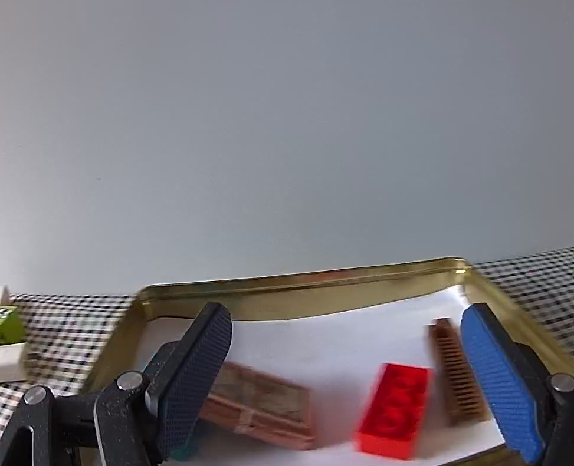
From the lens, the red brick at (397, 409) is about 180 mm away.
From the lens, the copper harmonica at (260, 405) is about 186 mm away.
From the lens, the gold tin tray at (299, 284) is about 303 mm away.
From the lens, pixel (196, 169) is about 347 mm away.
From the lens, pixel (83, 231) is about 369 mm away.
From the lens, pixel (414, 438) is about 159 mm away.
